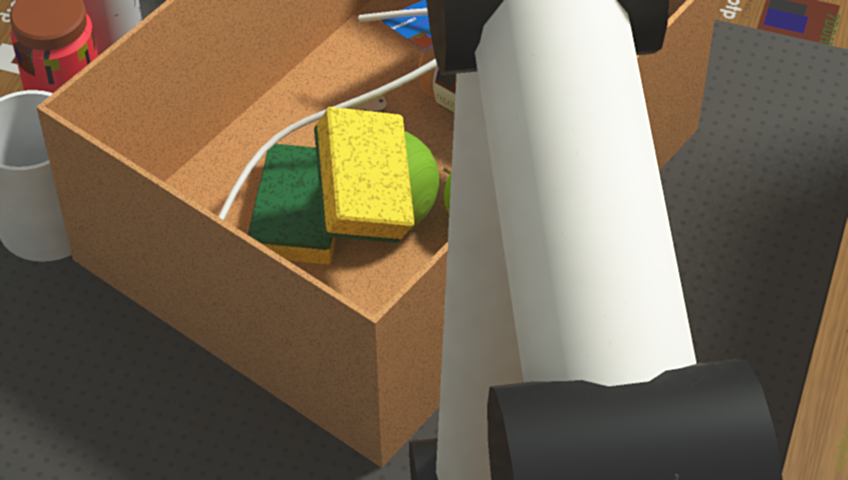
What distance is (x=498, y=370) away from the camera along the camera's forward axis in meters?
0.950

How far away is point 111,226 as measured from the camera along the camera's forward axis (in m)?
1.385

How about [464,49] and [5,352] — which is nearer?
[464,49]

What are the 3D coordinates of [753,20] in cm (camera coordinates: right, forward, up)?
(42.4, 250.4, 28.2)

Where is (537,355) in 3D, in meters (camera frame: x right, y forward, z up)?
(0.036, 0.619, -0.037)

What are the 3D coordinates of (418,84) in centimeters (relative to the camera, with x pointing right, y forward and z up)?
(-0.4, 157.6, 12.6)

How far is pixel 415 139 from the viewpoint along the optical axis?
4.745 ft

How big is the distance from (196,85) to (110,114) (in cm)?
9.6

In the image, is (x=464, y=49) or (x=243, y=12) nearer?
(x=464, y=49)

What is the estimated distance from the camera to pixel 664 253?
0.633 metres

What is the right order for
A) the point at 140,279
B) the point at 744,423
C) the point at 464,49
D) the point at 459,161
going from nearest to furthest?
the point at 744,423 < the point at 464,49 < the point at 459,161 < the point at 140,279

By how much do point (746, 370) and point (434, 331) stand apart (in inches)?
28.00

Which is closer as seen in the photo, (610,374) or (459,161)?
(610,374)

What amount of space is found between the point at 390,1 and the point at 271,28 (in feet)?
0.475

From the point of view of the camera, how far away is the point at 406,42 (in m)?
1.606

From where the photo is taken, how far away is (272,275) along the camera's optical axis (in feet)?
4.166

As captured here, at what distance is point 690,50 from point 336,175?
0.288m

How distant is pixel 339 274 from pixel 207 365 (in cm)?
12.3

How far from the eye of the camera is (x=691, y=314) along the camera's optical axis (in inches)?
56.44

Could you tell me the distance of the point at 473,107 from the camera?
0.765 meters

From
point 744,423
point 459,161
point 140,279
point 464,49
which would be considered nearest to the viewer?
point 744,423

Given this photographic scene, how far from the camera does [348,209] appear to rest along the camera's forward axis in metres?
1.351

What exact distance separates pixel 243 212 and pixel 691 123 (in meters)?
0.357
